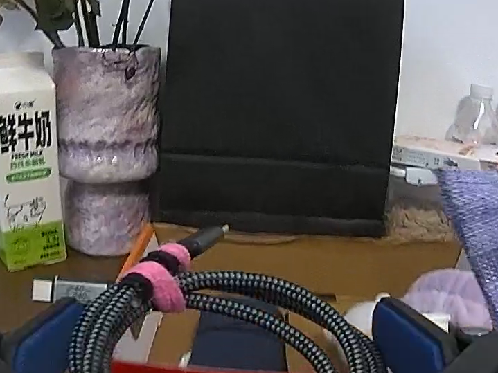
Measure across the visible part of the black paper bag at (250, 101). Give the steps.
Physical size ≈ 25.6 cm
Edge pixels: (159, 94), (395, 114)
Size in pixels = √((395 - 159)² + (114 - 94)²) = 237 px
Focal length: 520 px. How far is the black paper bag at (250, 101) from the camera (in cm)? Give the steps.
Distance = focal length × physical size / size in pixels = 520 × 25.6 / 237 = 56.2 cm
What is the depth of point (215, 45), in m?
0.536
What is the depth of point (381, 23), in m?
0.516
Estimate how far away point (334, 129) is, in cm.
55.2
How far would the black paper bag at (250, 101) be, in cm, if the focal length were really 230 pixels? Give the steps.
Distance = focal length × physical size / size in pixels = 230 × 25.6 / 237 = 24.8 cm
